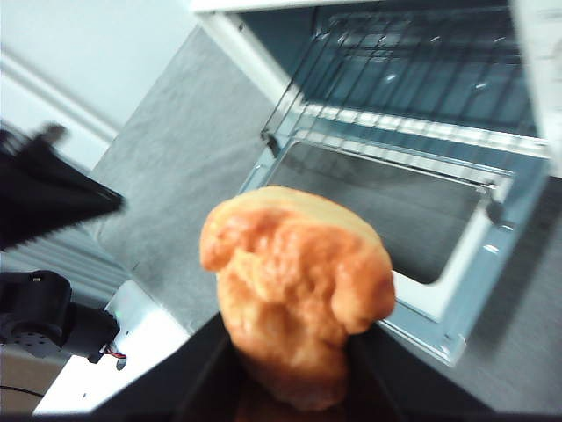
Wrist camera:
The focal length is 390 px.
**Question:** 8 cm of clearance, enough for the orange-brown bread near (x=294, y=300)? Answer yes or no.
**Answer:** Yes.

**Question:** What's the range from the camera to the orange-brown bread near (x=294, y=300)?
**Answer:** 3.3 in.

